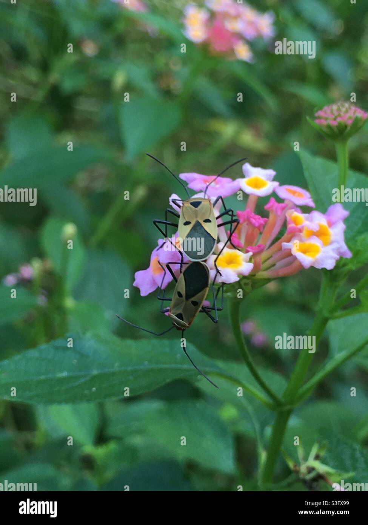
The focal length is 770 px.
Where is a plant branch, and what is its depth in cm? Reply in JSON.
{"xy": [245, 351], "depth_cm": 16.0}
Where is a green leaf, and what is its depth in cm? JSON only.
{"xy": [194, 433], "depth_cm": 20.4}
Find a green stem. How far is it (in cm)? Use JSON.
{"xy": [295, 383], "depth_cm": 16.7}
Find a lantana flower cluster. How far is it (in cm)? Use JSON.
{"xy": [258, 233], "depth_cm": 15.9}
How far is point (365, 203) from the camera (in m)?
0.174
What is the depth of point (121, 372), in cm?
16.0
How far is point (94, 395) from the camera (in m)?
0.154
